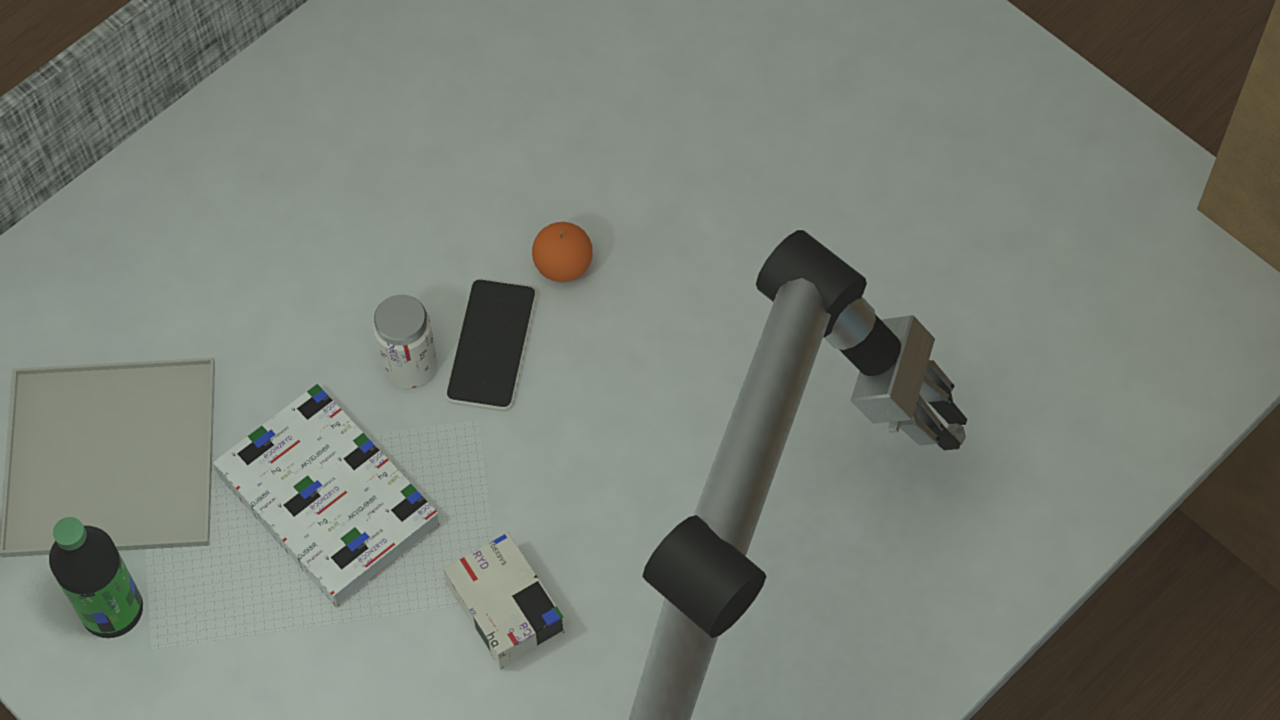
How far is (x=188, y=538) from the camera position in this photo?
98.19 inches

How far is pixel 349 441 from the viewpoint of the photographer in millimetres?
2511

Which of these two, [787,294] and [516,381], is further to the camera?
[516,381]

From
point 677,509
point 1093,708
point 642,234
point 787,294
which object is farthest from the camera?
point 1093,708

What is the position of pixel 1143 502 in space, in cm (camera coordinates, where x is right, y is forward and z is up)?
(53.8, 250.5, -15.2)

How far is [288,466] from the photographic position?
8.197 feet

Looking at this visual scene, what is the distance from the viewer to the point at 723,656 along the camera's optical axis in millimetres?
2429

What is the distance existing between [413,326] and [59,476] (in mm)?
420

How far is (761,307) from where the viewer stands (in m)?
2.62

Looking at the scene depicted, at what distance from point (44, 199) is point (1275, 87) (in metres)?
1.37

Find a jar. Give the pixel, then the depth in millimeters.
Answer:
(405,341), 2484 millimeters

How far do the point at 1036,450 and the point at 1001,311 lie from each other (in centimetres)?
17.4

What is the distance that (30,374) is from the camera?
8.492 feet

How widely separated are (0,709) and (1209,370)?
5.281 ft

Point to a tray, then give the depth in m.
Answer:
(110, 454), 2.541 m

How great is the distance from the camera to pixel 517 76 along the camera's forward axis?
9.095 feet

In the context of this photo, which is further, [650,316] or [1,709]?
[1,709]

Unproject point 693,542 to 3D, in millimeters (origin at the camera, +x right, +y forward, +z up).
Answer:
(44, 1918, -149)

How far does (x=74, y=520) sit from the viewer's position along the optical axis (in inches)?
90.06
